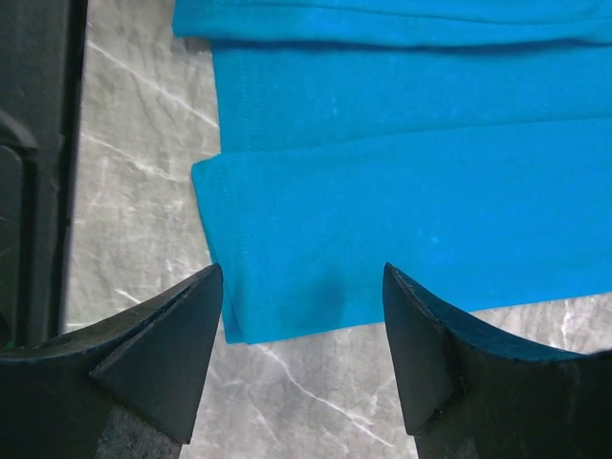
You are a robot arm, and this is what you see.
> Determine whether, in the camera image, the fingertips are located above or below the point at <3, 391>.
above
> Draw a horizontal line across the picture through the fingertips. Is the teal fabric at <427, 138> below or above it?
above
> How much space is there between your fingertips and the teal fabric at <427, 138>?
10.0 cm
